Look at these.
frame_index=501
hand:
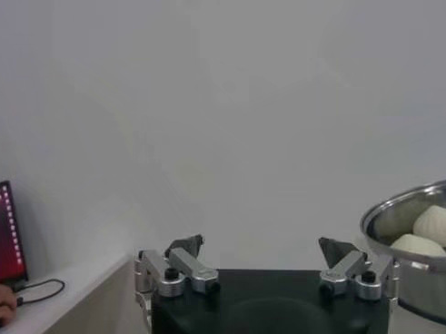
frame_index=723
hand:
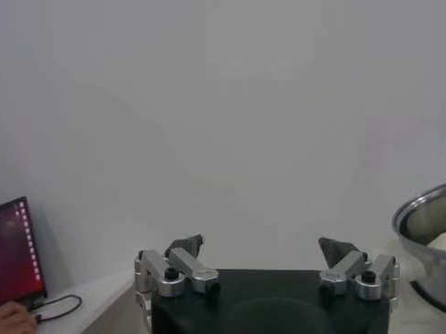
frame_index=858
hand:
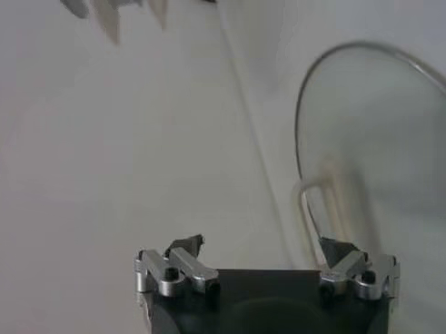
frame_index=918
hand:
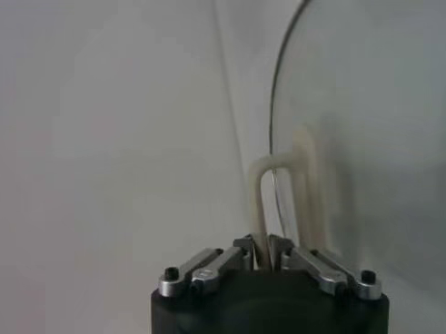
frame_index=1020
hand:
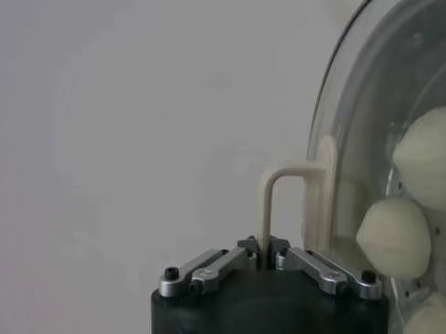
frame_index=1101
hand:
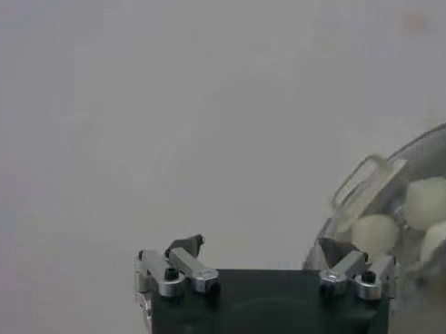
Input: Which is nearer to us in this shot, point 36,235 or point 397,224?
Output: point 397,224
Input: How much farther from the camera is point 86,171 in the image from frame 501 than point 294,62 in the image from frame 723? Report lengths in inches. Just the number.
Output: 6.3
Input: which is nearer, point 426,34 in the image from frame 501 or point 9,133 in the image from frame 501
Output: point 426,34 in the image from frame 501
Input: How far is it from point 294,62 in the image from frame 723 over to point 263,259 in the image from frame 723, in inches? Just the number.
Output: 17.1
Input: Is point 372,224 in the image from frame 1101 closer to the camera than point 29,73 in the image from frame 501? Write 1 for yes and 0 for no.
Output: 1
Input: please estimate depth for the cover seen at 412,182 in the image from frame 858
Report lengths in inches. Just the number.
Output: 8.3
